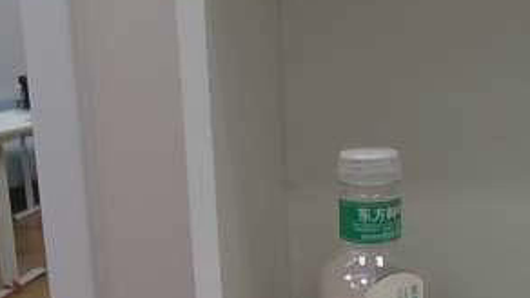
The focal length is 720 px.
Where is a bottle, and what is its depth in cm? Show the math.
Location: (369, 297)
Endpoints: (320, 282), (422, 282)
Apparent size = 422 - 320 = 102 px
True size ≈ 6.7 cm
Depth = focal length * true size / apparent size = 720 * 6.7 / 102 = 47.3 cm
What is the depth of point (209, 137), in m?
0.441
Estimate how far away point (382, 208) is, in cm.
45.3
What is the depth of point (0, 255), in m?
3.015
